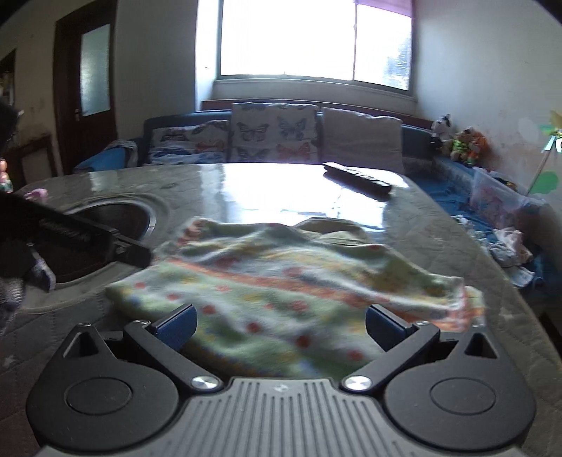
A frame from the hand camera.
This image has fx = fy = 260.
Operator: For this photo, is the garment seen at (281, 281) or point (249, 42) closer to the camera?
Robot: I'd say the garment seen at (281, 281).
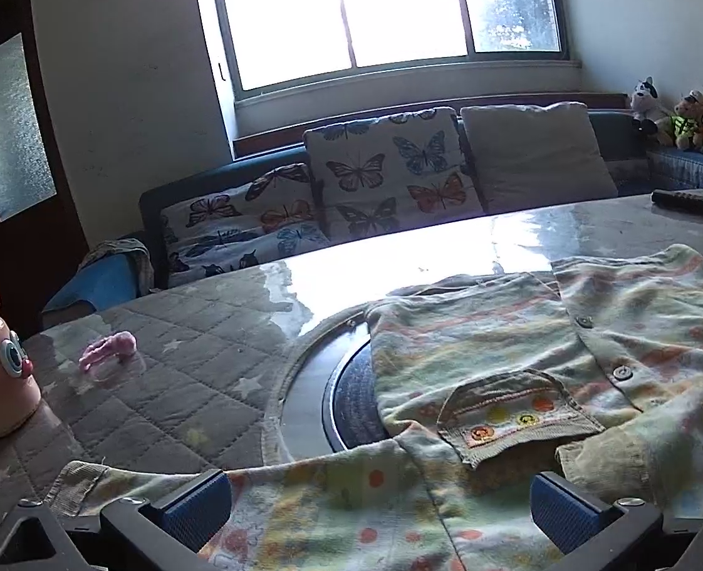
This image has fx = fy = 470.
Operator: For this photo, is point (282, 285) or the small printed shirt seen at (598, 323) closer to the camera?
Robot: I'd say the small printed shirt seen at (598, 323).
